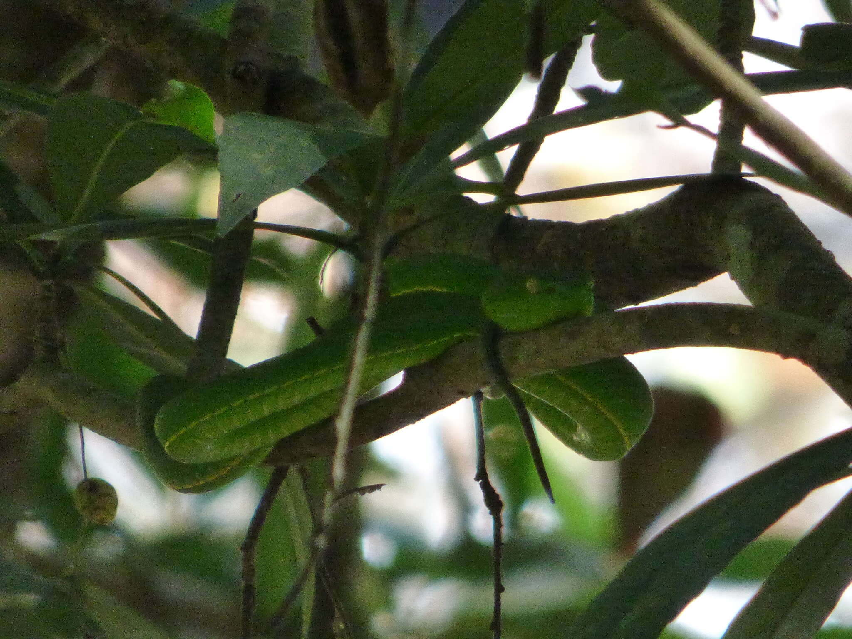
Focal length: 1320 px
Tell me the width of the green leaf at (105, 151) in the real world. In m, please.
About 0.035 meters, judging by the image.

In this picture, how far from the camera is the green leaf at (105, 151)? In m, please.
It's about 0.436 meters away.

